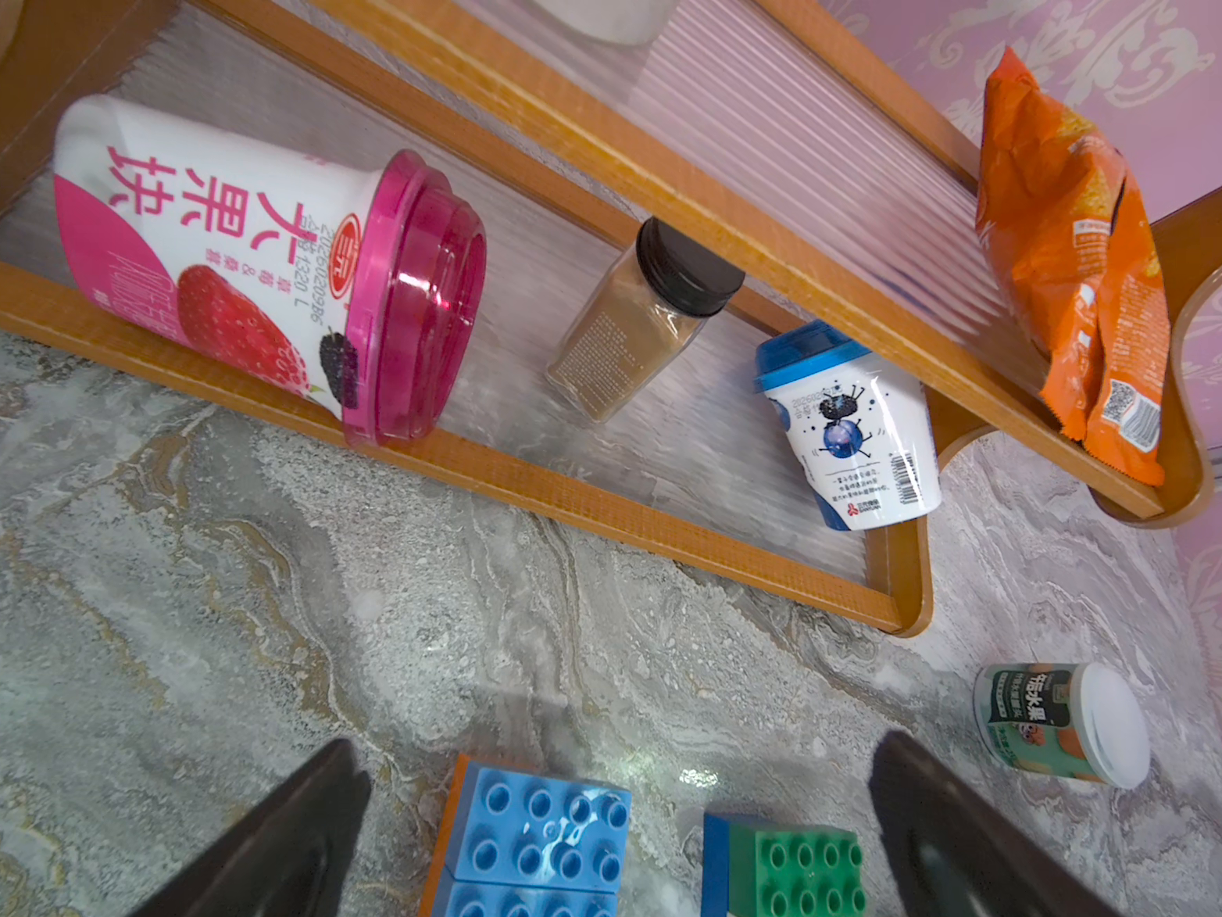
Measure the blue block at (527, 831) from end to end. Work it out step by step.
Real size ≈ 6.5 cm
Edge pixels: (456, 819), (625, 849)
Size in the image = √((625 - 456)² + (849 - 819)²) = 172 px
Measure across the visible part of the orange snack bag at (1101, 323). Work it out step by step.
Real size ≈ 18.7 cm
Edge pixels: (1000, 63), (1162, 478)
Size in the image = √((1162 - 1000)² + (478 - 63)²) = 445 px
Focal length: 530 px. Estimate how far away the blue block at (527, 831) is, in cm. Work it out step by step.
Depth = focal length × real size / size in the image = 530 × 6.5 / 172 = 20.0 cm
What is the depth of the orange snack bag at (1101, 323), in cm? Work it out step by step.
Depth = focal length × real size / size in the image = 530 × 18.7 / 445 = 22.3 cm
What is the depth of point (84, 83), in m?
0.213
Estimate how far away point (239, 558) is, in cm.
20.4
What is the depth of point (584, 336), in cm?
23.6
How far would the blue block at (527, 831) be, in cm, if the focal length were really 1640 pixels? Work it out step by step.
Depth = focal length × real size / size in the image = 1640 × 6.5 / 172 = 62.0 cm
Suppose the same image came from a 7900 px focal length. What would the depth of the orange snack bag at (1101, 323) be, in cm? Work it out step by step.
Depth = focal length × real size / size in the image = 7900 × 18.7 / 445 = 332.0 cm
